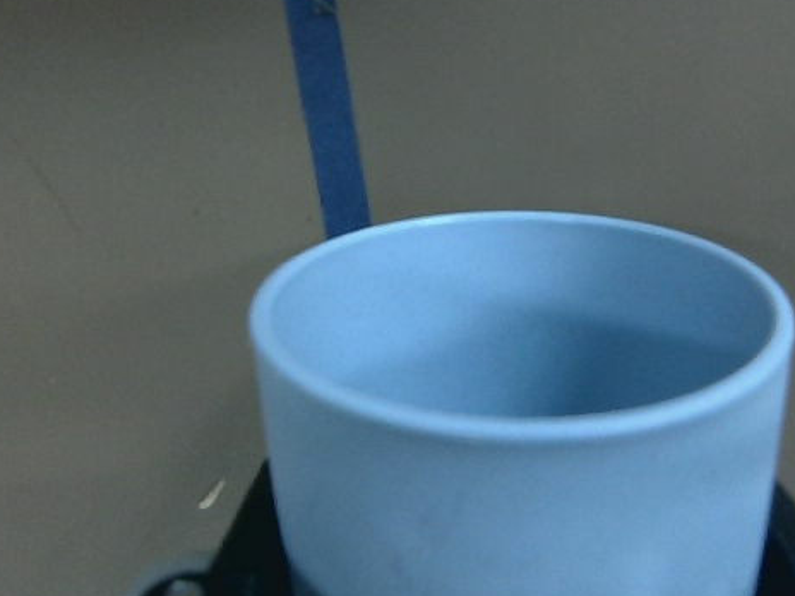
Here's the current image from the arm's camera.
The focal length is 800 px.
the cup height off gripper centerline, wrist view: 1.4cm up
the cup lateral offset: 0.4cm right
